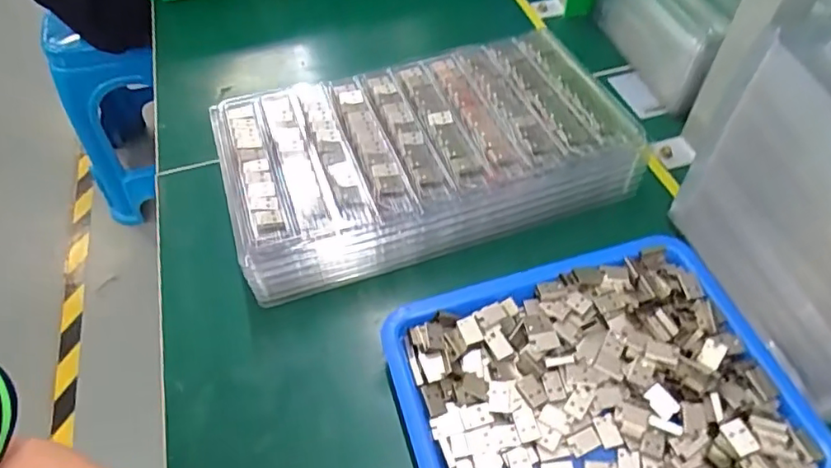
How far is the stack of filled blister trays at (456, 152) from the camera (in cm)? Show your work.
Opposite edges: (232, 230), (642, 127)
Actual span ≈ 32.9 cm
Apparent span = sqrt((642 - 232)^2 + (230 - 127)^2) = 423 px
Focal length ≈ 570 px
Depth = focal length * actual span / apparent span = 570 * 32.9 / 423 = 44.3 cm
